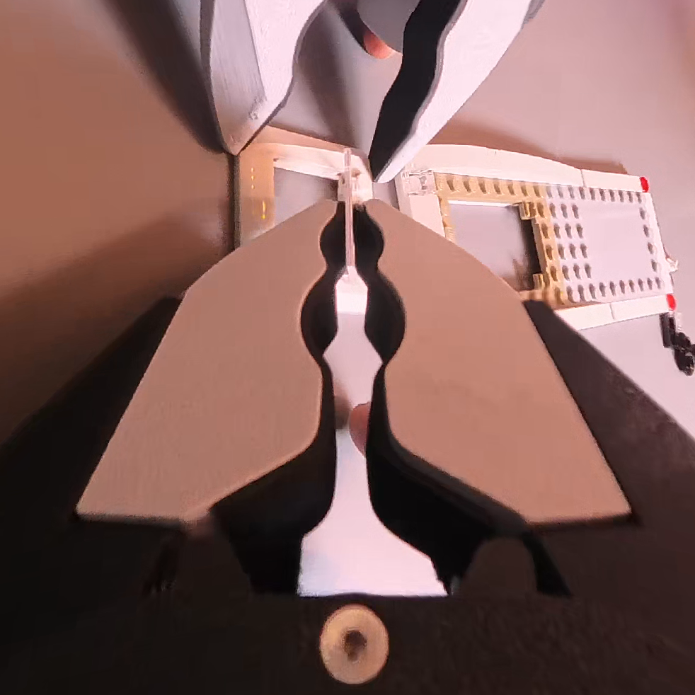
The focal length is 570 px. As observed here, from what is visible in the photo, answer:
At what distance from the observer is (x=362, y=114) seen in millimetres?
165

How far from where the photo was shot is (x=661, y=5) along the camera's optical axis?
319 millimetres

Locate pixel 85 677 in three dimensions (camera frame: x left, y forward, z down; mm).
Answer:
(21, 54, 26)

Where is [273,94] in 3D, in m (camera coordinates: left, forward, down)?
(0.016, 0.120, -0.058)

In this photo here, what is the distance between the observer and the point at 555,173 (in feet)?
0.689

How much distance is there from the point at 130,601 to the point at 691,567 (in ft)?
0.187

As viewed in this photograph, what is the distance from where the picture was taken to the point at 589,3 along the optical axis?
26.2 centimetres

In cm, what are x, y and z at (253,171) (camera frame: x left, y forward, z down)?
(2.3, 13.7, -4.5)

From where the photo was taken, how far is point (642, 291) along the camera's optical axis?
0.245 meters

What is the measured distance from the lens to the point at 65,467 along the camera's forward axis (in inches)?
2.88

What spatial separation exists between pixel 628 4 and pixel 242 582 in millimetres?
361

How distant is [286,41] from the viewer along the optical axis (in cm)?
11.3

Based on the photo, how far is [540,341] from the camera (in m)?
0.088

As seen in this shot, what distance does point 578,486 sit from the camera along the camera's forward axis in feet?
0.231
